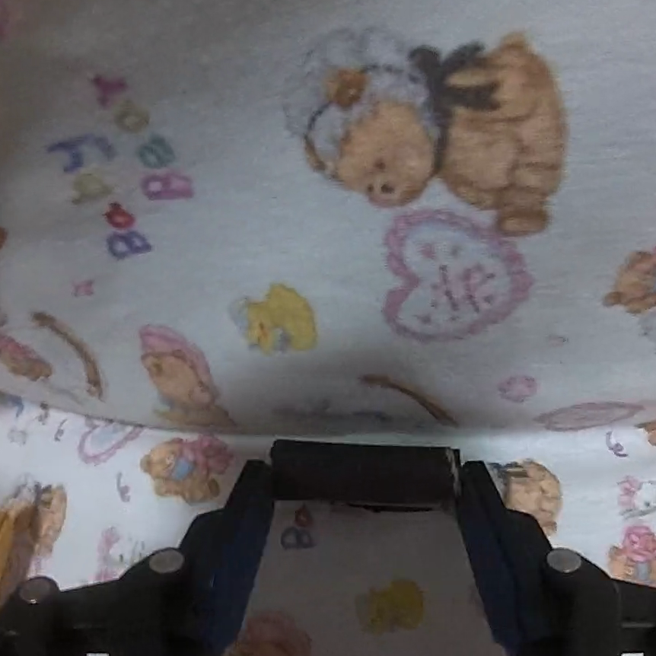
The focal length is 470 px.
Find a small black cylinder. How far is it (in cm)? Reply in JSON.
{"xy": [361, 474], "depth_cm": 11.4}
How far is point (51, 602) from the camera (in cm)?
5.9
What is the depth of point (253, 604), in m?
0.117
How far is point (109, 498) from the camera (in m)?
0.139
